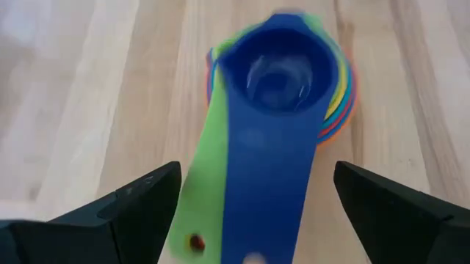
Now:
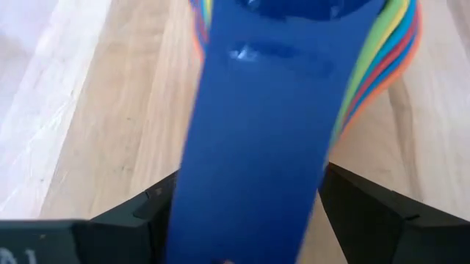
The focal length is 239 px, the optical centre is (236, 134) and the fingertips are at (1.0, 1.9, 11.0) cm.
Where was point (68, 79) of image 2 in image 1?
[104, 100]
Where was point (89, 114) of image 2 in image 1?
[124, 125]
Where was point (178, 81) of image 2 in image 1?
[190, 99]
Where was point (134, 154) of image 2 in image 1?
[160, 157]
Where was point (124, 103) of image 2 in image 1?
[150, 116]
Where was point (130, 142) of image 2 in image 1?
[156, 148]
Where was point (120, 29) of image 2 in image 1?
[142, 56]
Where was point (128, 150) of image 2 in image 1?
[156, 154]
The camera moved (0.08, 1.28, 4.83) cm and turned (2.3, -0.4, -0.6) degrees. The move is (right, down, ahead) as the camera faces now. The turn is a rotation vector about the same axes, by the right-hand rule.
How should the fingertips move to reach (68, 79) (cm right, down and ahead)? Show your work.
Match in image 1: (104, 100)
Lens distortion: small
With the camera's turn undone = (104, 100) rotated by (-2.3, 0.4, 0.6) degrees = (107, 108)
Parallax in x = 107 - 68 = 39 px
Pixels from centre = 107 - 236 = -129 px
Depth = (focal length * move right - pixels from centre * move ahead) / parallax = (239 * 0.08 - (-129) * 4.83) / 39 = (19.12 - (-623.07)) / 39 = 642.19 / 39 = 16.5 cm
Right of the camera ~ -11.8 cm
Down from the camera ~ -3.9 cm
From the fingertips = (right, down, depth) - fingertips = (-11.8, -3.9, 16.5) - (1.0, 1.9, 11.0) = (-12.8, -5.8, 5.5) cm
Between the fingers? no
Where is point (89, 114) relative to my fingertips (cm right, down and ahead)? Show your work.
Match in image 1: (124, 125)
Lens distortion: small
With the camera's turn undone = (124, 125) rotated by (-2.3, 0.4, 0.6) degrees = (126, 133)
Parallax in x = 126 - 89 = 37 px
Pixels from centre = 126 - 236 = -110 px
Depth = (focal length * move right - pixels from centre * move ahead) / parallax = (239 * 0.08 - (-110) * 4.83) / 37 = (19.12 - (-531.3)) / 37 = 550.42 / 37 = 14.9 cm
Right of the camera = (x - centre x) * depth / focal length = (89 - 236) * 14.9 / 239 = -9.2 cm
Down from the camera = (y - centre y) * depth / focal length = (114 - 134) * 14.9 / 239 = -1.2 cm
From the fingertips = (right, down, depth) - fingertips = (-9.2, -1.2, 14.9) - (1.0, 1.9, 11.0) = (-10.2, -3.1, 3.9) cm
Between the fingers? no
